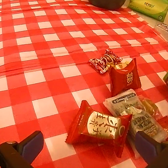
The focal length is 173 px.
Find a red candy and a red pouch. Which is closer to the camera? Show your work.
Red candy: at (99, 128), depth ~ 17.6 cm
Red pouch: at (124, 79), depth ~ 23.6 cm
Compare the depths: 17.6 < 23.6
Closer to the camera: red candy
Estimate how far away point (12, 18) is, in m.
0.360
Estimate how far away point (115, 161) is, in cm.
18.2
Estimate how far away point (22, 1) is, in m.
0.455
